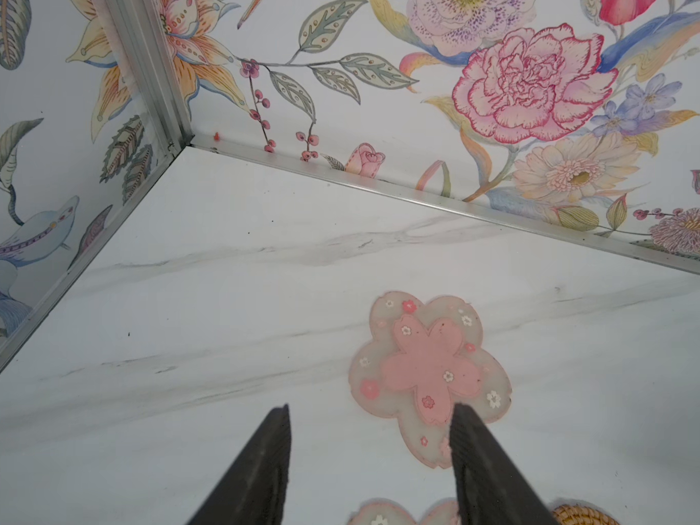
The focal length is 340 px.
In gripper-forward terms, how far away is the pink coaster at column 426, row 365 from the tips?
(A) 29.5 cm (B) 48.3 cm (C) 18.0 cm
C
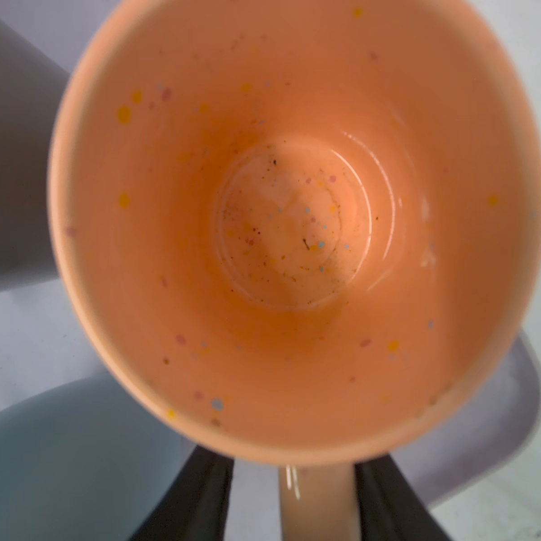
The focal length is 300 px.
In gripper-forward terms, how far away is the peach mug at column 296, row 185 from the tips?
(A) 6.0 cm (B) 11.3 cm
A
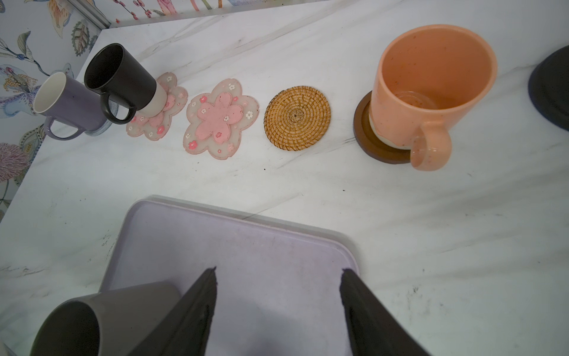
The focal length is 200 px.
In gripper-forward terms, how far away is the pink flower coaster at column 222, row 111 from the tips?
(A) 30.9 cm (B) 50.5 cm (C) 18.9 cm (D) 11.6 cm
A
